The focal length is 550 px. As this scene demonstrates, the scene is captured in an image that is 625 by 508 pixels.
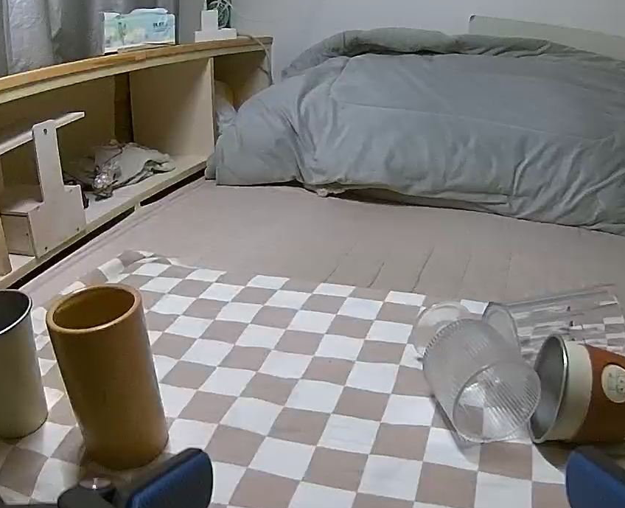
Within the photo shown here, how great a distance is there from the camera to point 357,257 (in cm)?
91.1

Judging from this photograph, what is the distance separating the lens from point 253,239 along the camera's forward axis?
0.963 m

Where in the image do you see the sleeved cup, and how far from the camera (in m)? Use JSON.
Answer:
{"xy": [603, 391], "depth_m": 0.342}

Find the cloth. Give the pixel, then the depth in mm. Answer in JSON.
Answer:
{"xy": [309, 395], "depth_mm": 454}

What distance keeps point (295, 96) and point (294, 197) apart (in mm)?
245

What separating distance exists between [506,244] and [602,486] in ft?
2.984

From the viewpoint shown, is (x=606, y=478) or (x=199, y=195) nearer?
(x=606, y=478)

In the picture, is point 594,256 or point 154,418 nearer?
point 154,418

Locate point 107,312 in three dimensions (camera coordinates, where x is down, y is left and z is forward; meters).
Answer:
(0.039, 0.152, 0.385)

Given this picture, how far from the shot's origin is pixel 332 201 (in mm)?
1166

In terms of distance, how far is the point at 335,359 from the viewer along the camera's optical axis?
499 mm

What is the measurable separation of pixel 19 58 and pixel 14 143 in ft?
1.497

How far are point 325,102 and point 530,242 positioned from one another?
1.782 feet

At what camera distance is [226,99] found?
151.3 cm

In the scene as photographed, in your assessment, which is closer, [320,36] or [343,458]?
[343,458]

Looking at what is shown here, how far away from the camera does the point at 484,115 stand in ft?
3.686

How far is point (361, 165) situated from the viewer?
1140 millimetres

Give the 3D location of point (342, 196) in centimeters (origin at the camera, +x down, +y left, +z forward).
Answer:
(-12.6, -6.4, 119.9)

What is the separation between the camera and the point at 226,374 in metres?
0.484

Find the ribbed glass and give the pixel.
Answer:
(482, 388)
